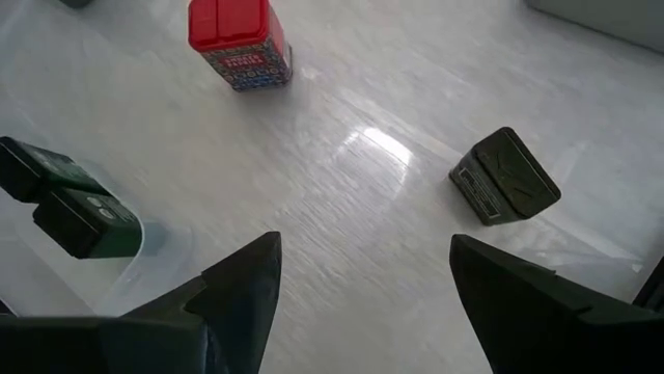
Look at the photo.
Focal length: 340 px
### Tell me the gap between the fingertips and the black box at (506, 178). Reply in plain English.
The distance from the fingertips to the black box at (506, 178) is 6in.

